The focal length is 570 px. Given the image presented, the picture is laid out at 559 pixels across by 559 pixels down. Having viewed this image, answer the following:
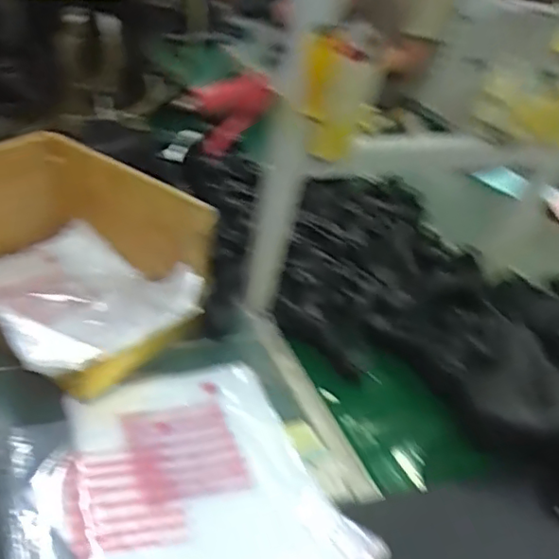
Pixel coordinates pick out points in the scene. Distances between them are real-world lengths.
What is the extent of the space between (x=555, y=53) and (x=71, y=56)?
1.130 metres

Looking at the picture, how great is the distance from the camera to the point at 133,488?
2.367 ft

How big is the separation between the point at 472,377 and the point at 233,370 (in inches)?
14.91

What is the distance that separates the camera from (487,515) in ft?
2.467

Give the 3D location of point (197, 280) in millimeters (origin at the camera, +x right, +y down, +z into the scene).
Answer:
(-132, 7, 907)

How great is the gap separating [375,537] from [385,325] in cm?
42.7

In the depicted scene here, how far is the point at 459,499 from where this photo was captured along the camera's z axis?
75.7 cm

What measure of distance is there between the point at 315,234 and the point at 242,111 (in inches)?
14.13

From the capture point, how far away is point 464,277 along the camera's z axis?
1247 millimetres

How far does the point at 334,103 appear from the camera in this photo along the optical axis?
949 mm

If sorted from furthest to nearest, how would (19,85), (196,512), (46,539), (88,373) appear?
(19,85) > (88,373) > (196,512) > (46,539)

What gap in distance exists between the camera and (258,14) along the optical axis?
2.779 m

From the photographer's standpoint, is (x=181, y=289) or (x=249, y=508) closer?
(x=249, y=508)

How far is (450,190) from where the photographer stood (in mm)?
1453

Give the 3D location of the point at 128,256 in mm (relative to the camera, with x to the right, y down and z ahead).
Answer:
(-277, -36, 1036)

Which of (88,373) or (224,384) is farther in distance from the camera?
(224,384)

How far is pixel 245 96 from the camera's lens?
890mm

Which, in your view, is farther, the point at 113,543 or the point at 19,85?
the point at 19,85

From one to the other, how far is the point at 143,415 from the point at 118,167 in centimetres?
41.9

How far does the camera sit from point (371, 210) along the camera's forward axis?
54.00 inches

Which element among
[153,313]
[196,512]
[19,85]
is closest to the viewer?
[196,512]

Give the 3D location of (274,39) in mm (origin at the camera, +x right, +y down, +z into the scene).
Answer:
(-51, -879, 2515)

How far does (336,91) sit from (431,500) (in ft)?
1.964
